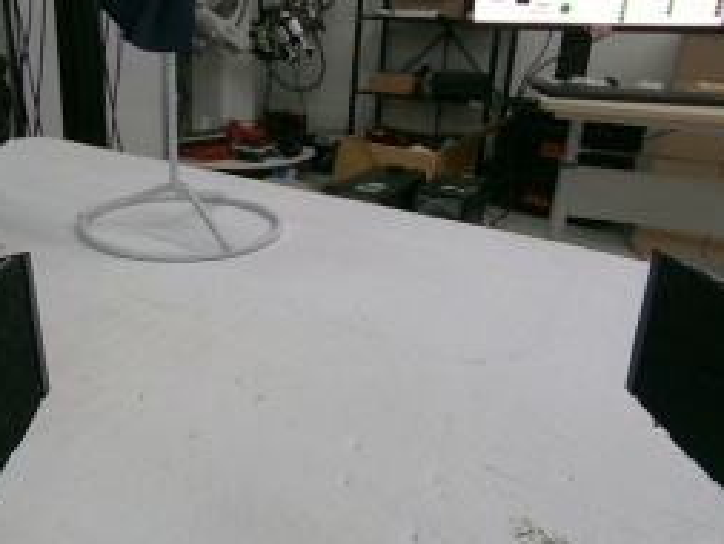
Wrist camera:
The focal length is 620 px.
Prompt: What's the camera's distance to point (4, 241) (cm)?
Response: 36.1 cm

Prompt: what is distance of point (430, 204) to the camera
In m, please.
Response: 1.829 m

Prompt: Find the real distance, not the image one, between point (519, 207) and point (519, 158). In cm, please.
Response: 22.4 cm

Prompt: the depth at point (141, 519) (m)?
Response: 0.174 m

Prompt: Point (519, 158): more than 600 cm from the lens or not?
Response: no

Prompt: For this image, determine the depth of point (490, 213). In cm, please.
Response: 284.2 cm

